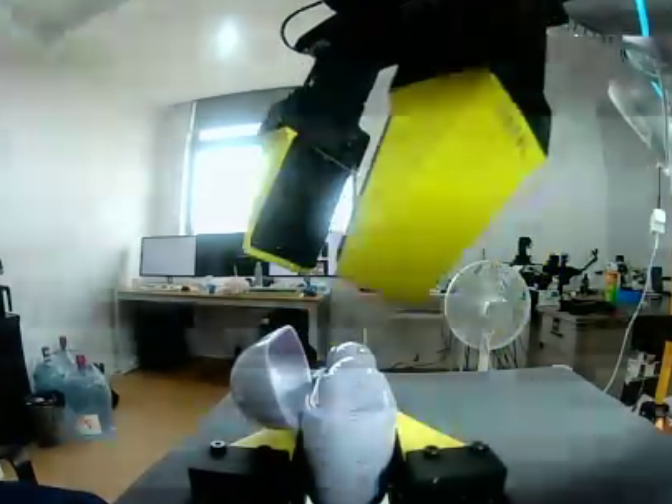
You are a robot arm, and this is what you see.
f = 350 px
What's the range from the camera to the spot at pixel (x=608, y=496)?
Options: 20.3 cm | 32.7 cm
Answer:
20.3 cm
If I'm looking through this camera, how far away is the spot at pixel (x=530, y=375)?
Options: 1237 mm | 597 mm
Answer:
597 mm
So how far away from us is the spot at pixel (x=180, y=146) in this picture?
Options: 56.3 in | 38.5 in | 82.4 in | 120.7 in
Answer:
120.7 in
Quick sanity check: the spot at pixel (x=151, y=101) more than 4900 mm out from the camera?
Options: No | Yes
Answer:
No
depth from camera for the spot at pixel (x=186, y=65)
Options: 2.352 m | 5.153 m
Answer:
2.352 m
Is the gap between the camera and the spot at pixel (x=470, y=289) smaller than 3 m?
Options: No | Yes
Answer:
Yes
